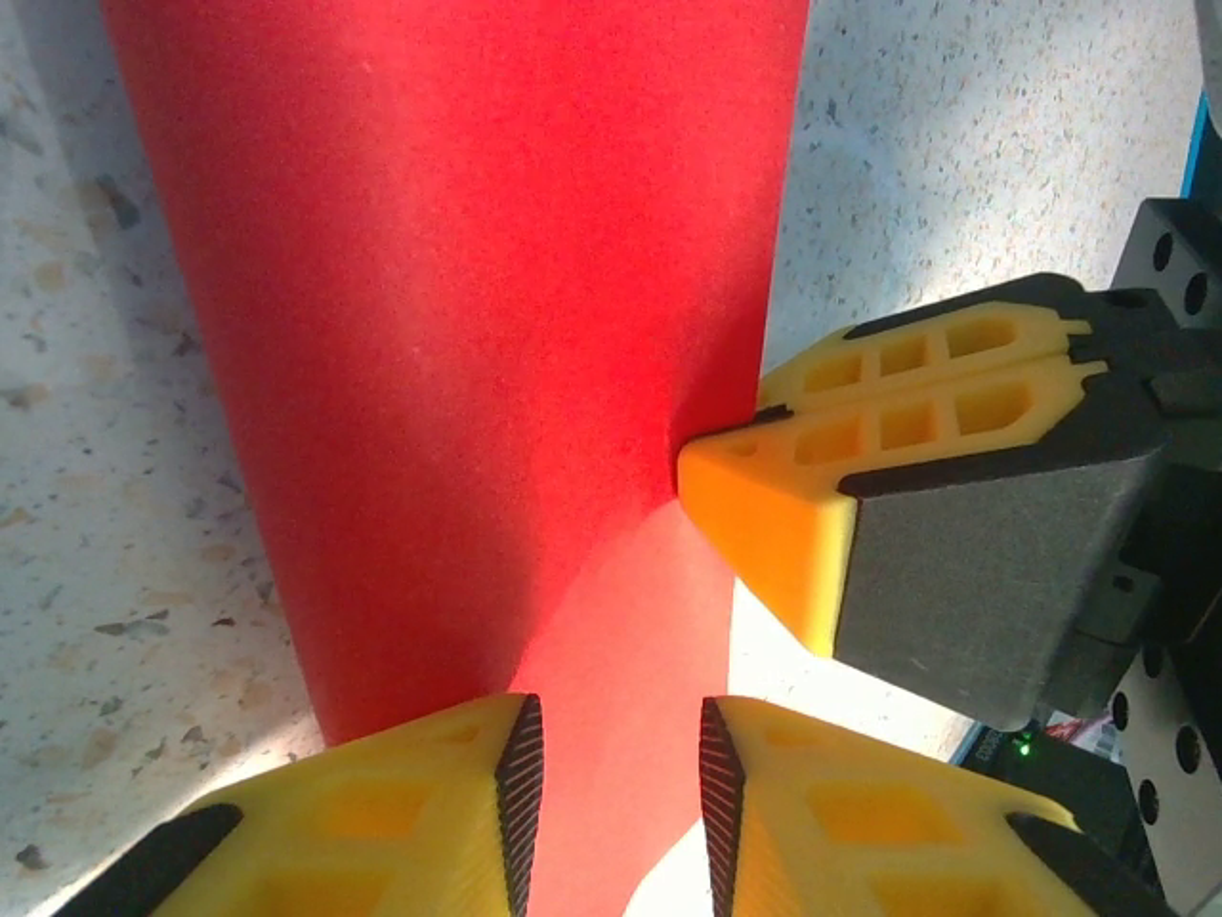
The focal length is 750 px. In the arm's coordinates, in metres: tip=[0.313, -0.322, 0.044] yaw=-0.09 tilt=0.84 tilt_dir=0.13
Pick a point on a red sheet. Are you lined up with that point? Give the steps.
Red sheet: at (468, 444)
Where the gripper would land if lowered straight down: (494, 653)
Offset right in the picture ≈ -0.004 m
Offset up in the picture ≈ 0.033 m
Picture right, in the arm's axes = (cos(yaw), sin(yaw)) = (cos(-0.09), sin(-0.09)) = (0.996, -0.090)
Picture up, in the arm's axes = (-sin(yaw), cos(yaw)) = (0.090, 0.996)
Move = offset right × picture right + offset up × picture up = -0.004 × (0.996, -0.090) + 0.033 × (0.090, 0.996) = (-0.001, 0.033) m
Goal = tip + move = (0.313, -0.322) + (-0.001, 0.033) = (0.312, -0.289) m
Distance to move = √((-0.001)² + 0.033²) = 0.033 m
Lined up (within 0.02 m)? 0.033 ≥ 0.02, so no
